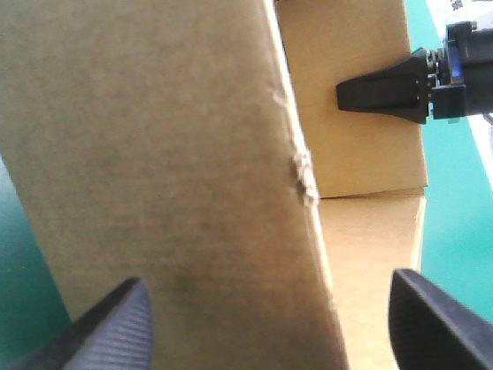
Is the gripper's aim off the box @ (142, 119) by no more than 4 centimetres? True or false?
False.
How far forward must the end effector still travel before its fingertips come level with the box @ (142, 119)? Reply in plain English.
The fingertips would come level with the box @ (142, 119) after a forward move of 14 millimetres.
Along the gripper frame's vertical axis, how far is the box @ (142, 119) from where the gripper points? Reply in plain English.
The up/down move of the end effector in its own frame that lines it up with the box @ (142, 119) is 49 millimetres up.
